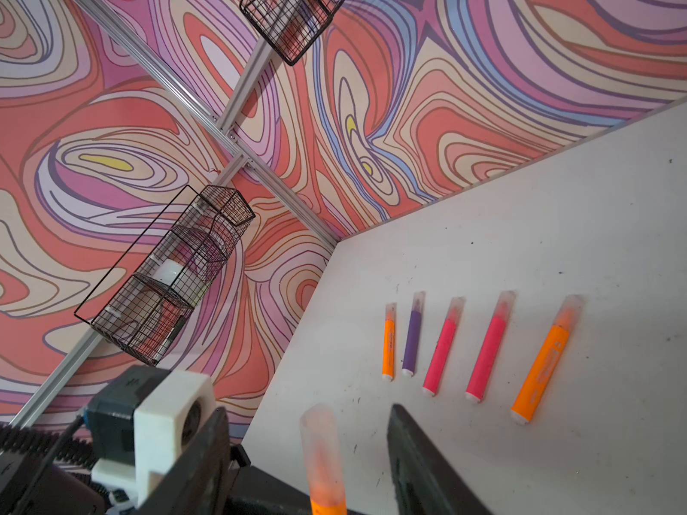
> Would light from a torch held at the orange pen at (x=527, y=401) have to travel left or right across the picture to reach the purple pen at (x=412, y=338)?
left
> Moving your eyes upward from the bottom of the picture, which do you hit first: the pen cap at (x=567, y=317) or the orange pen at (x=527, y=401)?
the orange pen
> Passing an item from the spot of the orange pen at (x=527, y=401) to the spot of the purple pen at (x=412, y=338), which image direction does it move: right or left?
left
